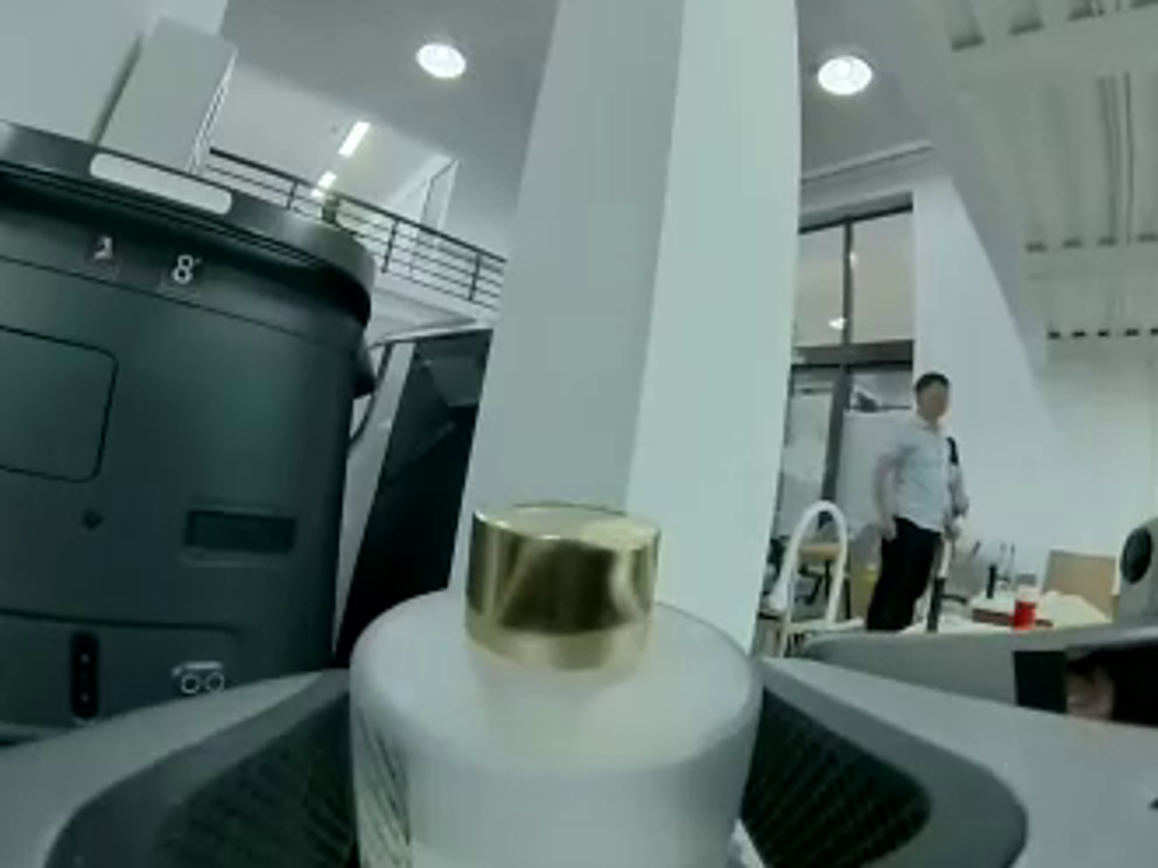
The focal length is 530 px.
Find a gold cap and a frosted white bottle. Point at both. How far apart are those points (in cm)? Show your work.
Gold cap: at (565, 579), depth ≈ 6.8 cm
Frosted white bottle: at (554, 796), depth ≈ 5.7 cm
Offset in the image plane ≈ 2.5 cm
Depth offset = 6.8 - 5.7 = 1.1 cm
Total distance = sqrt(offset in the image plane^2 + depth offset^2) = sqrt(2.5^2 + 1.1^2) = 2.7 cm
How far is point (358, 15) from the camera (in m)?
4.010
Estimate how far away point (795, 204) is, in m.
0.519
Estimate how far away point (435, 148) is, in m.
5.728
